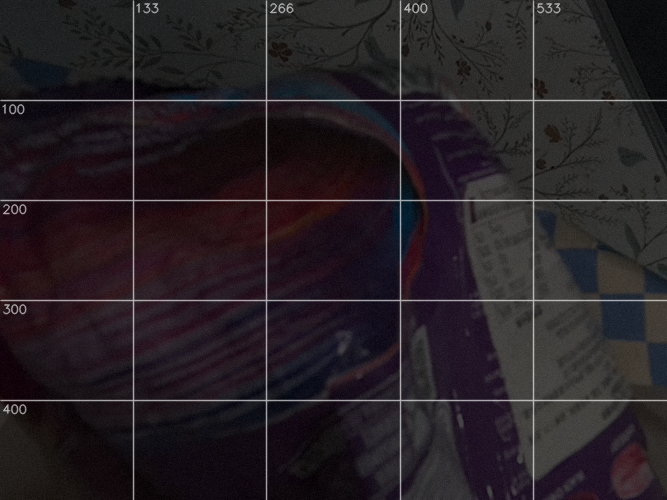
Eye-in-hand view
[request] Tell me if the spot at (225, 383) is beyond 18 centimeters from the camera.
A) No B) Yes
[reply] A)
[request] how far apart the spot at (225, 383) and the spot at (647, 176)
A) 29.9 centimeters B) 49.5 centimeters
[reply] B)
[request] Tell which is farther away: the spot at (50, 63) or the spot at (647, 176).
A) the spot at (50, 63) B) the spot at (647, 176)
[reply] B)
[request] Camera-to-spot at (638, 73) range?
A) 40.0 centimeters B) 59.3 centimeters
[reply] B)
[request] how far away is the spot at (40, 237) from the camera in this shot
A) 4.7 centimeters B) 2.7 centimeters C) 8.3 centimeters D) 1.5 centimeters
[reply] C)
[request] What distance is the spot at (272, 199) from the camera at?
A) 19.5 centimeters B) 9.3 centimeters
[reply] B)
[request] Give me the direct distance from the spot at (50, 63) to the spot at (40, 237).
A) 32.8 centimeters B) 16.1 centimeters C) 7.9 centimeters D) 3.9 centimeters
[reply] A)
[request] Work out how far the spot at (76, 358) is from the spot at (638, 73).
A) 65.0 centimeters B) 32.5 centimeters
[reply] A)
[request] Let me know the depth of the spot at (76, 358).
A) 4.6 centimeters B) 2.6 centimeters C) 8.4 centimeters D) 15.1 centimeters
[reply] C)
